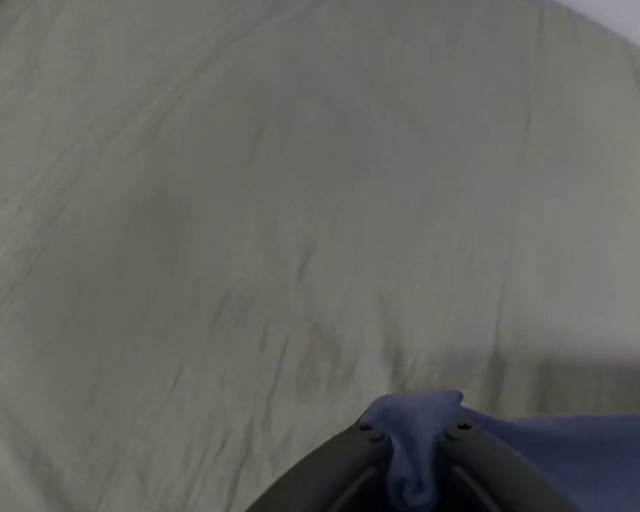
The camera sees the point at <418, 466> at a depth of 84 mm.
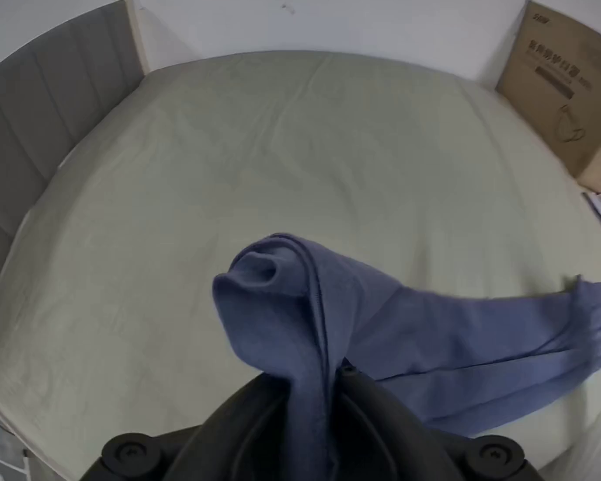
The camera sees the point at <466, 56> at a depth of 668 mm.
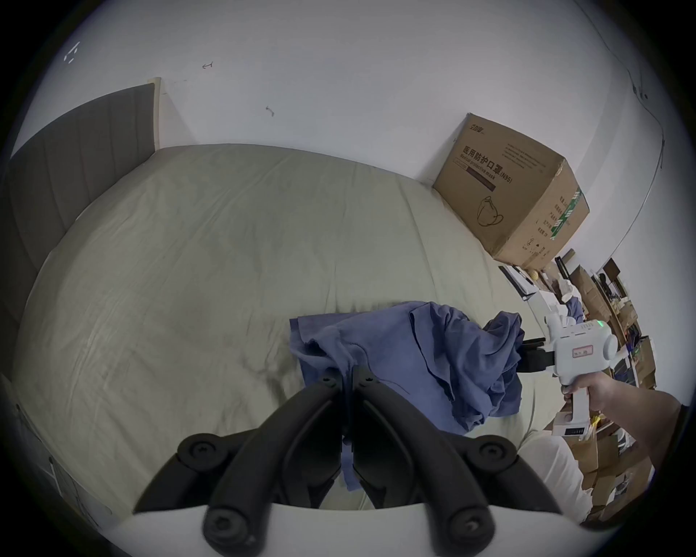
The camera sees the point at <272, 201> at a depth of 458 mm.
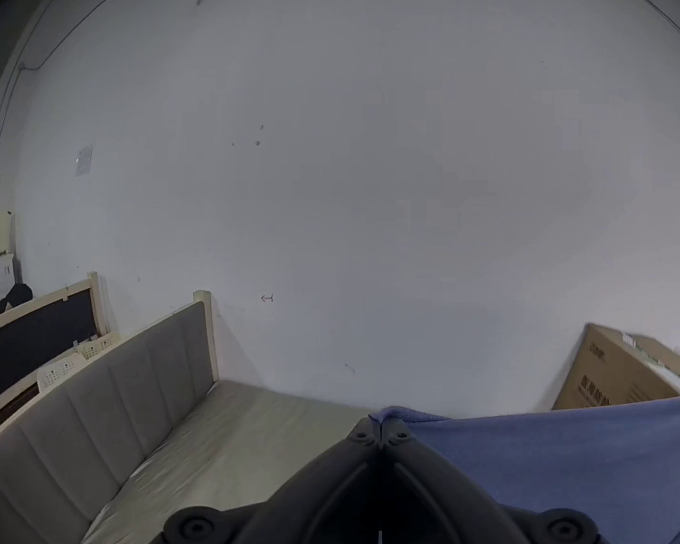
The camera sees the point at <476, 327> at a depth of 840 mm.
